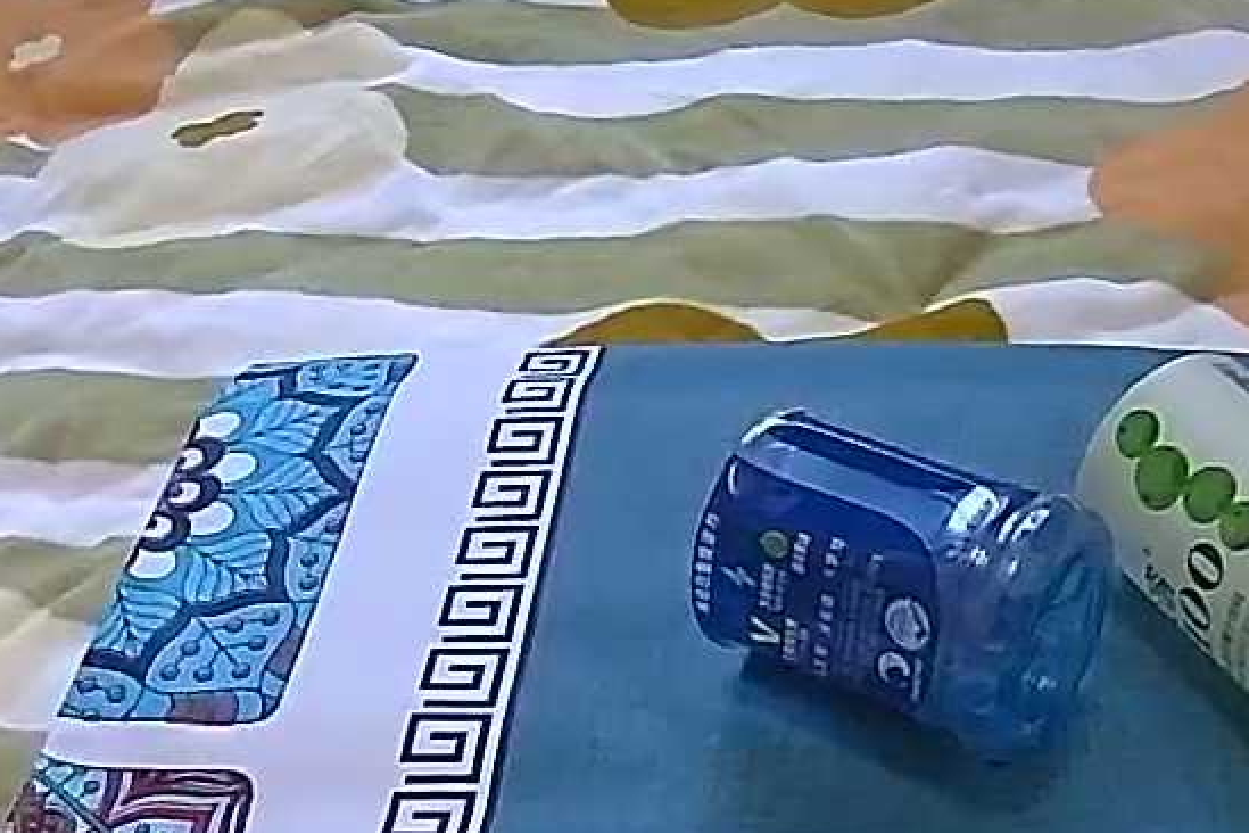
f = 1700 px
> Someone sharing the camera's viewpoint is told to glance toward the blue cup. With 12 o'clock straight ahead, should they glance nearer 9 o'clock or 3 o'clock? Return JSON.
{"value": "3 o'clock"}
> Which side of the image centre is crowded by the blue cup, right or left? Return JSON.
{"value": "right"}
